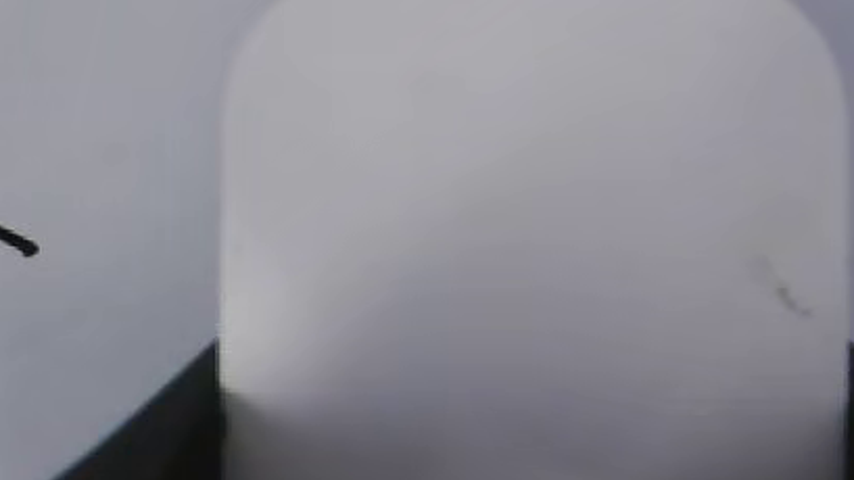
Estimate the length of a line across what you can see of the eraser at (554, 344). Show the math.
Actual span ≈ 6.0 cm
Edge pixels: (220, 344), (846, 344)
Span in pixels = 846 - 220 = 626 px
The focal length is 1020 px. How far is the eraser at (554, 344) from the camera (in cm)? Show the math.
Depth = focal length * actual span / span in pixels = 1020 * 6.0 / 626 = 9.8 cm
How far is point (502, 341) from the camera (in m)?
0.10
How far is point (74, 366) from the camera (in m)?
0.19
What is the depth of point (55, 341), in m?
0.19
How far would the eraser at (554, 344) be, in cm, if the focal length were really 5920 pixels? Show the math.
Depth = focal length * actual span / span in pixels = 5920 * 6.0 / 626 = 56.7 cm
